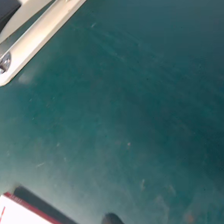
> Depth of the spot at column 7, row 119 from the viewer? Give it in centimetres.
Around 22.9 cm.
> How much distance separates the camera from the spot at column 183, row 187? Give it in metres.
Around 0.202 m.
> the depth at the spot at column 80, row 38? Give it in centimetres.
Around 22.7 cm.
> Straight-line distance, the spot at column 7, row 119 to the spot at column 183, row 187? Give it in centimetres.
Around 14.5 cm.
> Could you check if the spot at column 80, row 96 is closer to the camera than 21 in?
Yes.
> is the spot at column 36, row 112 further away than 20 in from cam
No.
